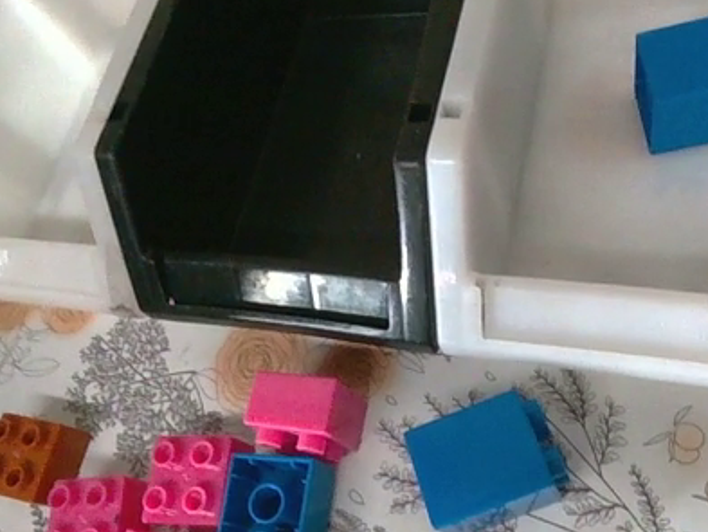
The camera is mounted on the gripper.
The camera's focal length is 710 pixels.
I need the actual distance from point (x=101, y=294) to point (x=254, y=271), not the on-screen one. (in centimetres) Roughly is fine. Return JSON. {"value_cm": 7}
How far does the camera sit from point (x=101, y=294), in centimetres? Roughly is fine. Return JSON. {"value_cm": 28}
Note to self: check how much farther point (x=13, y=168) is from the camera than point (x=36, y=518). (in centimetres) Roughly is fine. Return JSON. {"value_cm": 7}
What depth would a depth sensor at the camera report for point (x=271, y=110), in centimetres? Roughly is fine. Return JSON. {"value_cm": 33}
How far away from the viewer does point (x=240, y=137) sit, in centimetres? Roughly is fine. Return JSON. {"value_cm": 31}
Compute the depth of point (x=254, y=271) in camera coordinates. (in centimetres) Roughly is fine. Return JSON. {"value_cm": 25}
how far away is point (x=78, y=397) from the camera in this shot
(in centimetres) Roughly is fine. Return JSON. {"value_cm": 31}
